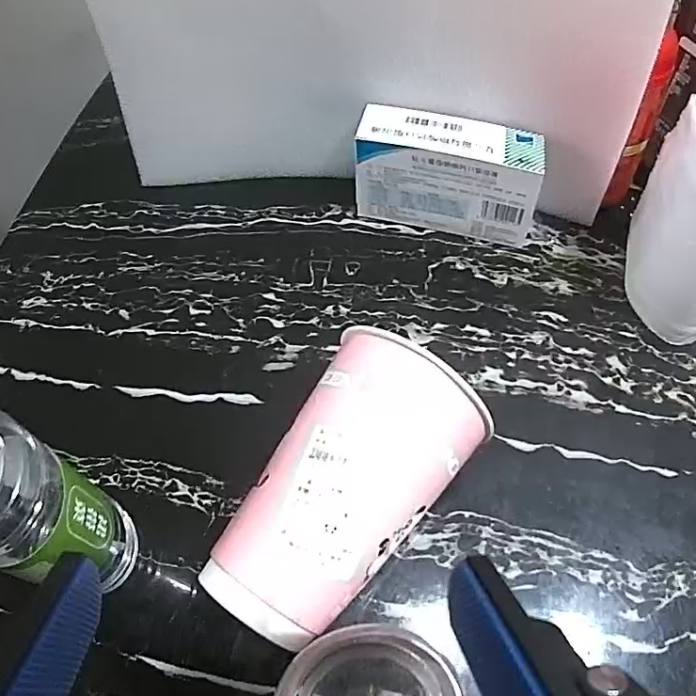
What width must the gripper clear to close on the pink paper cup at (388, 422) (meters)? 0.068 m
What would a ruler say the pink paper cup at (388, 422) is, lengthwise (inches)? 5.4 in
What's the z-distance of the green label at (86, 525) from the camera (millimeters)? 239 mm
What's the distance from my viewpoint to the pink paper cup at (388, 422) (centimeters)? 23.7 cm
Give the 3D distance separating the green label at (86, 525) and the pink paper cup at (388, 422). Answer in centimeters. 13.7 cm
